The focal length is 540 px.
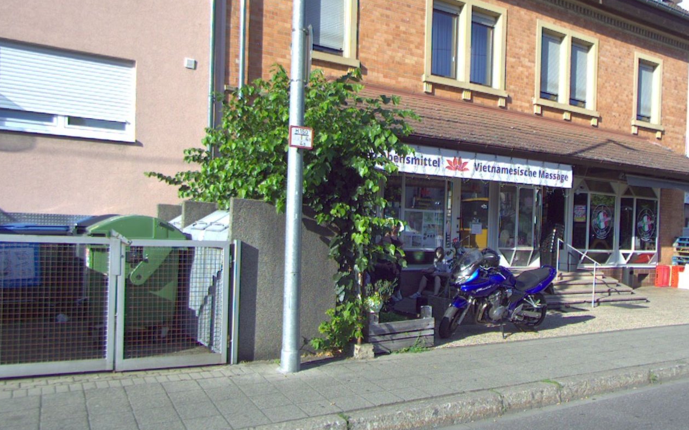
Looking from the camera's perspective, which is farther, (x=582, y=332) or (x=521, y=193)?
(x=521, y=193)

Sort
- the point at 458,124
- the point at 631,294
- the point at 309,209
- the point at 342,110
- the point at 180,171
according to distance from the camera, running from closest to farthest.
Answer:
1. the point at 309,209
2. the point at 342,110
3. the point at 180,171
4. the point at 458,124
5. the point at 631,294

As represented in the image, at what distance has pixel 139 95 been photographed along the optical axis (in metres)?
9.19

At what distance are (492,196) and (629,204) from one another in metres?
5.11

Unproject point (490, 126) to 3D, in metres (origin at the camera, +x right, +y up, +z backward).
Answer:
(3.12, 1.80, -11.45)

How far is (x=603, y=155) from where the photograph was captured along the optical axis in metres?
12.4

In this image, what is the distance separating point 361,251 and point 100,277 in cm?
268

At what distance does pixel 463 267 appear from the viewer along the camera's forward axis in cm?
703

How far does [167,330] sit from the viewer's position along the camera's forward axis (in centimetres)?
681

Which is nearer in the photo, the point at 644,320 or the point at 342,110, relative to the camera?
the point at 342,110

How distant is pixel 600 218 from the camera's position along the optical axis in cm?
1437

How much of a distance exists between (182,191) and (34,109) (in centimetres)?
287

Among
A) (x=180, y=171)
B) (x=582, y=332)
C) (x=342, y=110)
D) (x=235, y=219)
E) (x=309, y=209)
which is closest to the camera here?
(x=235, y=219)

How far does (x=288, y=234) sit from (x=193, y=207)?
2103mm

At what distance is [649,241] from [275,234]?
1436 centimetres

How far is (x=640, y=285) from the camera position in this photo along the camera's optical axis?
14.6 m

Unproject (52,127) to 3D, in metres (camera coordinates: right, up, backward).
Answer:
(-4.54, 1.29, -8.68)

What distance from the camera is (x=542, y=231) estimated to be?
515 inches

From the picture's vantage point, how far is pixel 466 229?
41.1 ft

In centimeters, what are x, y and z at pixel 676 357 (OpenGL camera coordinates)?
(402, -165, -629)

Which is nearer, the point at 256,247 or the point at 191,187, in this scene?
the point at 256,247

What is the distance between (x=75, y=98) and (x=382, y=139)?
537 centimetres

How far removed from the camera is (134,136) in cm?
911
